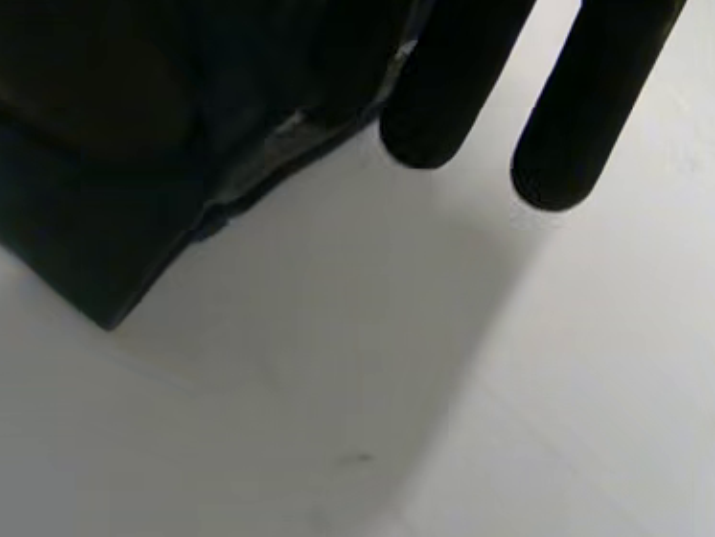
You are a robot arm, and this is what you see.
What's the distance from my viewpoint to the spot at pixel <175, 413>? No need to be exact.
13 centimeters
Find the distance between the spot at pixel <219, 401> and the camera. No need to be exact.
13 centimeters
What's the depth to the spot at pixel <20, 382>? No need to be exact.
12 centimeters
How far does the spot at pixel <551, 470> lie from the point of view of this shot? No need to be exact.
15 centimeters
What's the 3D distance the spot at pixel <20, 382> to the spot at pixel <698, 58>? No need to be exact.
30 centimeters
